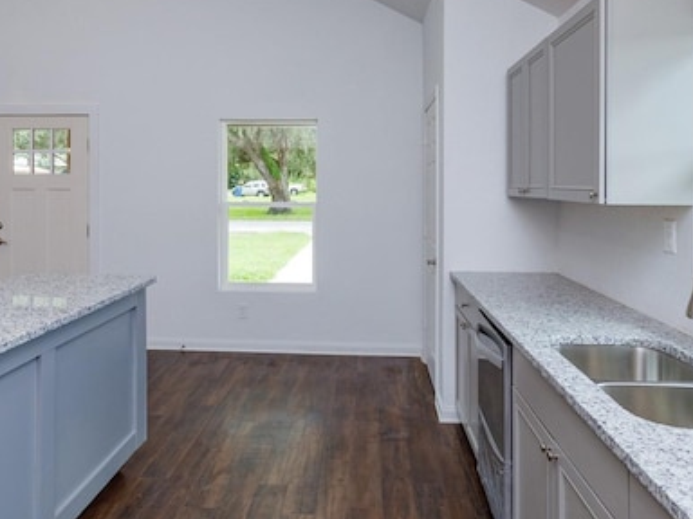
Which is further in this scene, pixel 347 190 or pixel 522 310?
pixel 347 190

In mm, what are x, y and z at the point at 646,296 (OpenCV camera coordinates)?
(1201, 142, 2522)

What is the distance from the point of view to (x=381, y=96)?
4.96 meters

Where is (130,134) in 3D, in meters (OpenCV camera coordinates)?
(-1.82, -1.06, 5.09)

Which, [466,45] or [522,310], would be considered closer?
[522,310]

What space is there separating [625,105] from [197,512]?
7.65 feet

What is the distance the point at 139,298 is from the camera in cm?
304

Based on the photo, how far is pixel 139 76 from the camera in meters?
5.05

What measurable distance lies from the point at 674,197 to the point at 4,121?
16.9ft

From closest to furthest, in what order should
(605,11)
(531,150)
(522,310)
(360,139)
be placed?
(605,11) → (522,310) → (531,150) → (360,139)

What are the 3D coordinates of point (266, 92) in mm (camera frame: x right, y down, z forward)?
(-670, -1391, 5013)

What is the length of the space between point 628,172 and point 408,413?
2175 mm

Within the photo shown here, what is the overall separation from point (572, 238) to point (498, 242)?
1.43 ft

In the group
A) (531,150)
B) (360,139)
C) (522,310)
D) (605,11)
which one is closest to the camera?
(605,11)

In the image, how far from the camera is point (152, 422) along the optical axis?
3.65m

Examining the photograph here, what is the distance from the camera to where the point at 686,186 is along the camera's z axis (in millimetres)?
2180

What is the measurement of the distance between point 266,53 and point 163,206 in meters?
1.55

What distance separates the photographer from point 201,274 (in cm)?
517

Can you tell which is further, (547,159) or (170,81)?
(170,81)

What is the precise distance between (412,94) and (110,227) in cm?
276

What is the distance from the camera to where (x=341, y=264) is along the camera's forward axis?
513 centimetres

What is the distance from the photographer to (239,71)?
16.4 ft

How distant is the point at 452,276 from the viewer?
11.9 feet
